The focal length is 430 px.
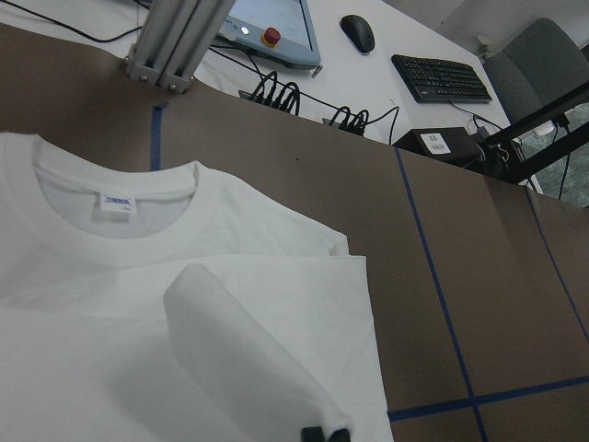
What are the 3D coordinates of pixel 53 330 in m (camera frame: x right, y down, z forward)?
(-0.177, 0.078, 0.313)

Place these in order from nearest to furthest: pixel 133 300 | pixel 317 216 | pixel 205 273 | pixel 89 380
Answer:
pixel 205 273 → pixel 89 380 → pixel 133 300 → pixel 317 216

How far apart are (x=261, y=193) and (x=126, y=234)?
166 mm

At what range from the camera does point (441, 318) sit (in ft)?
1.892

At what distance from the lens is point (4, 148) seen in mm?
355

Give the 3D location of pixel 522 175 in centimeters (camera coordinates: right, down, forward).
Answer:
(49.9, -10.6, 93.8)

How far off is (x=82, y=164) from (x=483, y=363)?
54.7 centimetres

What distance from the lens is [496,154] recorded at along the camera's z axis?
0.967m

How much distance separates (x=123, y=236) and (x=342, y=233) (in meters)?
0.269

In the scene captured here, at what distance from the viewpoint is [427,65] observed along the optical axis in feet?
3.780

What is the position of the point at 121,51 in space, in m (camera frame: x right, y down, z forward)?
(-0.251, -0.249, 0.617)

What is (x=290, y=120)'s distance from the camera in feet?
1.937

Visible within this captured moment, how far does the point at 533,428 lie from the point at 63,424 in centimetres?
57.8

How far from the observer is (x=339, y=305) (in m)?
0.476

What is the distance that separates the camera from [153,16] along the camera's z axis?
1.329 ft

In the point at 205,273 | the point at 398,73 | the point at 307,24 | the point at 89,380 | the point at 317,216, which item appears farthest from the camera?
the point at 398,73

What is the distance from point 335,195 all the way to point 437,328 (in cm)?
22.0

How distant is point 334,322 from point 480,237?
0.400 meters

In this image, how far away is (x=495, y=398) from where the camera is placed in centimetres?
56.3

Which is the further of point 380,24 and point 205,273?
point 380,24

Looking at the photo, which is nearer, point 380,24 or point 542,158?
point 542,158

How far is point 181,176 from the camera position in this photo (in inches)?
17.48

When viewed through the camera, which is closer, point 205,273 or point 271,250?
point 205,273
